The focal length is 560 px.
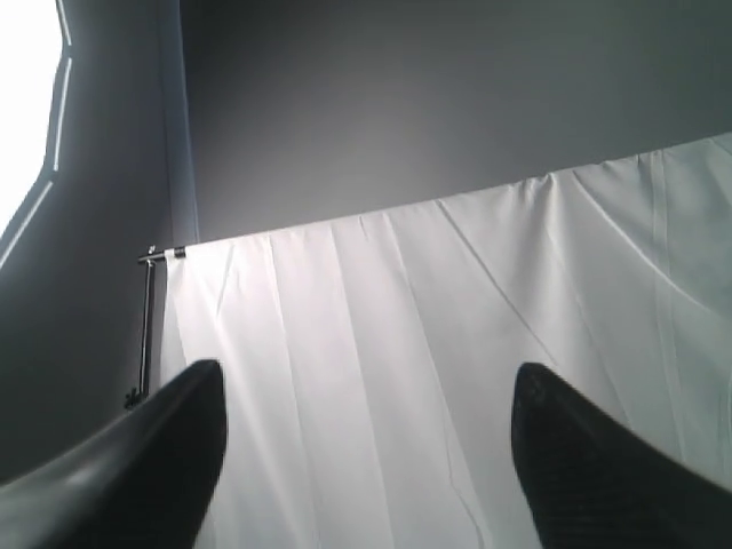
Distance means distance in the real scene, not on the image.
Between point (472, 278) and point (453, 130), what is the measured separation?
38.5 centimetres

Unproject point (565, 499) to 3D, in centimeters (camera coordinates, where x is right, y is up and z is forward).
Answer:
(3.3, -4.0, 9.2)

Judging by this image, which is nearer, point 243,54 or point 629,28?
point 629,28

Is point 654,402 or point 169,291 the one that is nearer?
point 654,402

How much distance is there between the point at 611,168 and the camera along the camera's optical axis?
40.11 inches

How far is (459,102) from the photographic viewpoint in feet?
4.01

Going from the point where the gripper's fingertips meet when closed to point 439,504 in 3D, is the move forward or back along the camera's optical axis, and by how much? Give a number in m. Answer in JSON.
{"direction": "forward", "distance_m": 0.711}

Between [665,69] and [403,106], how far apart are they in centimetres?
52.7

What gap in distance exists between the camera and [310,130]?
1.29 m

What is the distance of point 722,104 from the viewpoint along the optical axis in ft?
3.52

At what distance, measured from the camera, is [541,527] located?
0.10 m

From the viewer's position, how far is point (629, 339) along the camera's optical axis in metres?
0.90

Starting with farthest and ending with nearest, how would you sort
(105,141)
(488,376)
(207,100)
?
(207,100) > (105,141) > (488,376)

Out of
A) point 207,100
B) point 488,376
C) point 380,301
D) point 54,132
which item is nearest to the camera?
point 488,376

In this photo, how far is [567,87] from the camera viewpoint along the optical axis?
1.17 metres

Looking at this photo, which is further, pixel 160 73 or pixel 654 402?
pixel 160 73

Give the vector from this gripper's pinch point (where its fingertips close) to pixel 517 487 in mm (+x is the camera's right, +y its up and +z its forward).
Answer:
(220, -313, 702)

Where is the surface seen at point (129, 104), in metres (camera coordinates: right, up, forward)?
(-0.525, 0.324, 1.272)

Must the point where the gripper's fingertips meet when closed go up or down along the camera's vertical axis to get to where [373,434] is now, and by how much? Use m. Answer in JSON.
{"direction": "down", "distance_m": 0.257}

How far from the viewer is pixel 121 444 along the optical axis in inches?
3.25

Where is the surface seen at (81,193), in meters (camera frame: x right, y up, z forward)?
(-0.530, 0.104, 1.065)

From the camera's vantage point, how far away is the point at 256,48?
1418mm

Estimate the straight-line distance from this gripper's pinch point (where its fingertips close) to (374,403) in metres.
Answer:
0.81

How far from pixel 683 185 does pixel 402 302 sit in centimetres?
52.9

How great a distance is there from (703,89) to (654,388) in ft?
1.99

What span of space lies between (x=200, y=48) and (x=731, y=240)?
1.26 meters

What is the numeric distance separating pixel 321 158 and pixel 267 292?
391 millimetres
